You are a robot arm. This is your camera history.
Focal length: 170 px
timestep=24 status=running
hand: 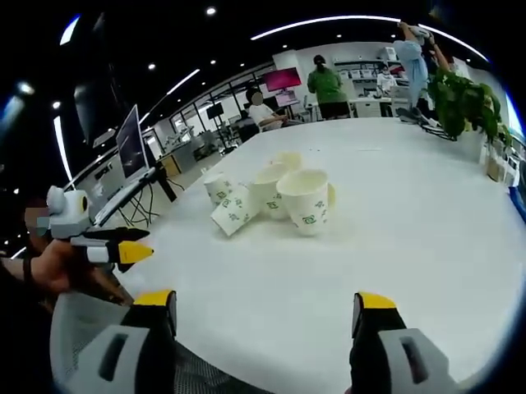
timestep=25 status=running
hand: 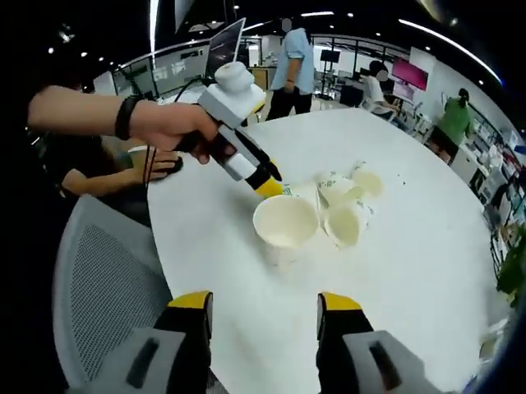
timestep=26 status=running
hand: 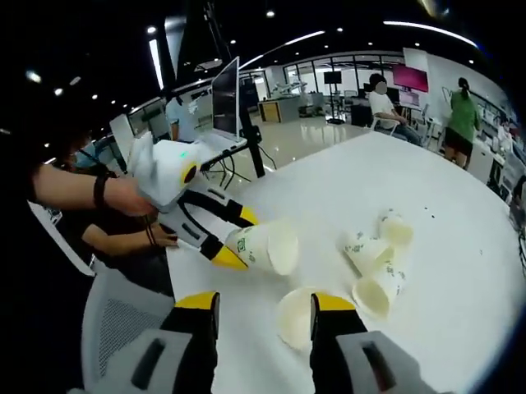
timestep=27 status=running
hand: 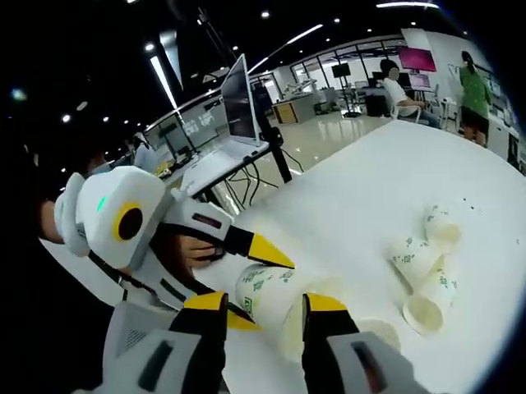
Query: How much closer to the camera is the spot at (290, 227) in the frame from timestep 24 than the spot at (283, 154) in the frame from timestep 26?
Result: 210.6cm
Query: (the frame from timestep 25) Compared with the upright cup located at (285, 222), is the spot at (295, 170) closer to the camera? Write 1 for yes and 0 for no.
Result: 0
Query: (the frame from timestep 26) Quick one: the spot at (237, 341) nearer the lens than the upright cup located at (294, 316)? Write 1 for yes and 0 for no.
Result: 0
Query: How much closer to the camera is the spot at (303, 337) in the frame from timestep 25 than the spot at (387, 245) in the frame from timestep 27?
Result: 6.8cm
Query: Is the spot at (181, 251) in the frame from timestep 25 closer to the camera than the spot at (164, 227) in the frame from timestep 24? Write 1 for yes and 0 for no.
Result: 1
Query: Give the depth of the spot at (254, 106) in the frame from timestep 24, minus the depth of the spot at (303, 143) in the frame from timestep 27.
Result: -75.6cm
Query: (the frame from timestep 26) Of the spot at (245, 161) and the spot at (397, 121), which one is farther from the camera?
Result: the spot at (245, 161)
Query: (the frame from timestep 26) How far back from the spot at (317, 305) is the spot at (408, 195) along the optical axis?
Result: ~28.7cm
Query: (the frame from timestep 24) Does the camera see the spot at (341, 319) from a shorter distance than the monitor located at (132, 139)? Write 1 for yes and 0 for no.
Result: 1
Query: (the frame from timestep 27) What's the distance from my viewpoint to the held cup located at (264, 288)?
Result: ~11.7cm
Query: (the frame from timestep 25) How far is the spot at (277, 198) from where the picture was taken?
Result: ~21.6cm
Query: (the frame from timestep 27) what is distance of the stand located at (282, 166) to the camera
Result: ~59.7cm
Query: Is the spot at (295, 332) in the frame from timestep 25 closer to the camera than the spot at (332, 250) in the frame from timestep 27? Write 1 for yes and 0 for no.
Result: 1
